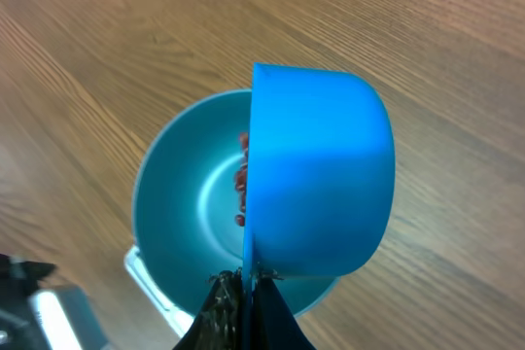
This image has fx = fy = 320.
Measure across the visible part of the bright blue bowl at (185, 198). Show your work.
True span ≈ 15.0 cm
Edges: (183, 310), (194, 104)
Apparent span = √((194 − 183)² + (310 − 104)²) = 206 px
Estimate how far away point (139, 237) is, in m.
0.238
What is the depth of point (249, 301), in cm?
7.8
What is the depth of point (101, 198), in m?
0.372
